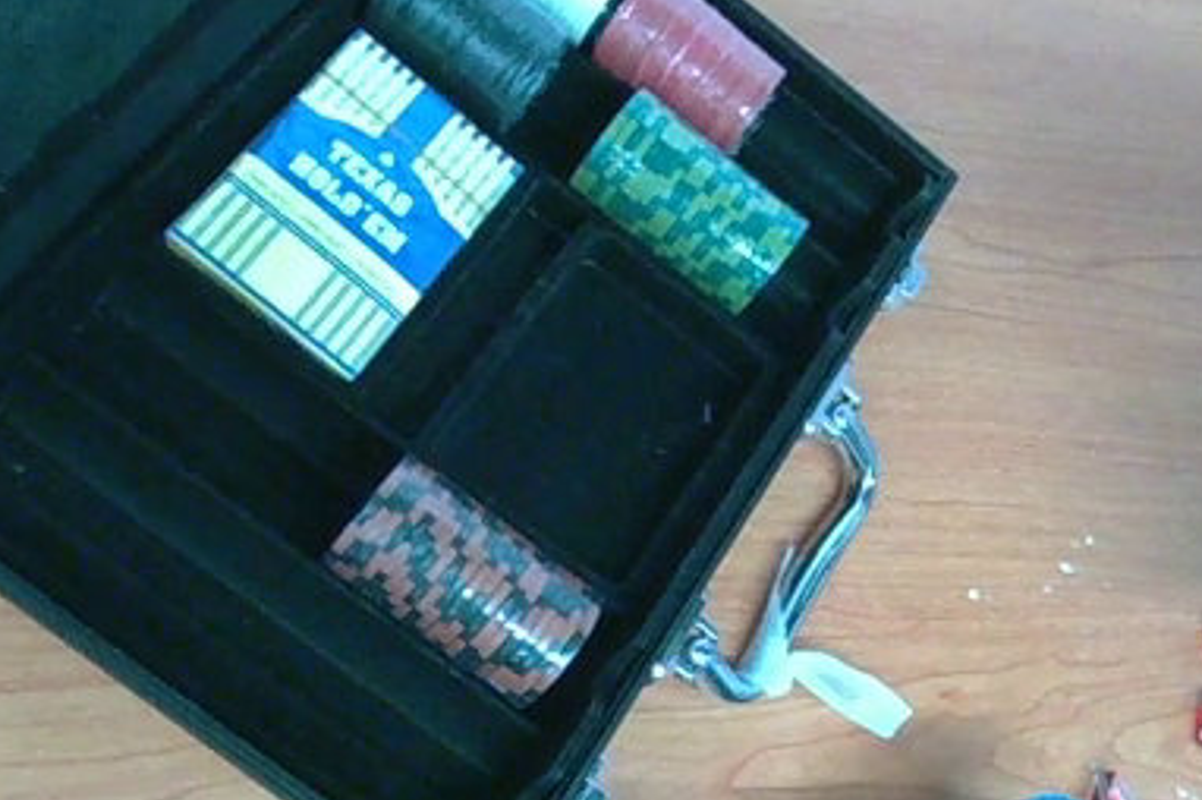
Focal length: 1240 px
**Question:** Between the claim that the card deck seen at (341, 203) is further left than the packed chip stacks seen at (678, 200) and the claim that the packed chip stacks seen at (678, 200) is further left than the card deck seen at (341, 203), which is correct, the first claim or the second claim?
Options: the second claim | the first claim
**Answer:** the first claim

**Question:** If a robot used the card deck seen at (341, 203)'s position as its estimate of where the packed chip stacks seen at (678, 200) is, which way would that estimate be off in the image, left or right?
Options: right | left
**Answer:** left

